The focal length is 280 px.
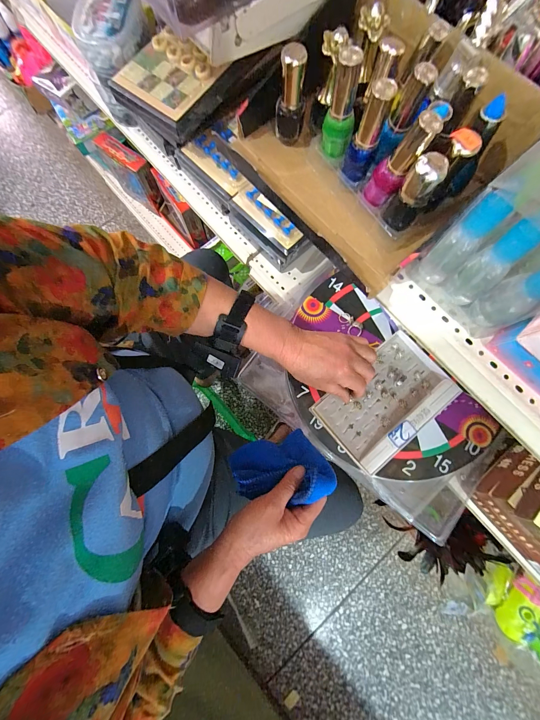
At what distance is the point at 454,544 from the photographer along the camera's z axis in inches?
25.22

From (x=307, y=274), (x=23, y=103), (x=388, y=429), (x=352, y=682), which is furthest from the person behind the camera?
(x=23, y=103)

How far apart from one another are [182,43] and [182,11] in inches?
12.91

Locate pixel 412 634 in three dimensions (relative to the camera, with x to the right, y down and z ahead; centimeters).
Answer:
(43.8, 84.6, 86.9)

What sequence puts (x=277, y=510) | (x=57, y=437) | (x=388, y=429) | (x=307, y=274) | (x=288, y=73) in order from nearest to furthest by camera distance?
(x=57, y=437), (x=288, y=73), (x=277, y=510), (x=388, y=429), (x=307, y=274)

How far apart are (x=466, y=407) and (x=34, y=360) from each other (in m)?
0.527

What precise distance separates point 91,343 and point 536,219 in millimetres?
360

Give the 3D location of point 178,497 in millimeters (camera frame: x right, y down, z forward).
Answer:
(-117, 177, 361)

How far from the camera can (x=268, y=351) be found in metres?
0.360

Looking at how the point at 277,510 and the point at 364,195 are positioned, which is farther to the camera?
the point at 277,510

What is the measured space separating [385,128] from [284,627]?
47.59 inches

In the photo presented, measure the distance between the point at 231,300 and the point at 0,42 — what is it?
1617 mm

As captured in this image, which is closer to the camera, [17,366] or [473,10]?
[17,366]

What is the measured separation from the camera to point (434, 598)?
2.914 ft

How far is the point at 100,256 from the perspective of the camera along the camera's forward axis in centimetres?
27.0

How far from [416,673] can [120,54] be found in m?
1.634

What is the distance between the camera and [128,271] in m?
0.293

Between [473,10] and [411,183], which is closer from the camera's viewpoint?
[411,183]

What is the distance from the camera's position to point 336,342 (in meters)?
0.357

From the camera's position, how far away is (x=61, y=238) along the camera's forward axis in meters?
0.246

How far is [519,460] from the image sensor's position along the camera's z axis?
0.392m

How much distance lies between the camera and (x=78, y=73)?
2.090 feet

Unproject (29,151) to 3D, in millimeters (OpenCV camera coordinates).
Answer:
(-1042, -902, 1221)
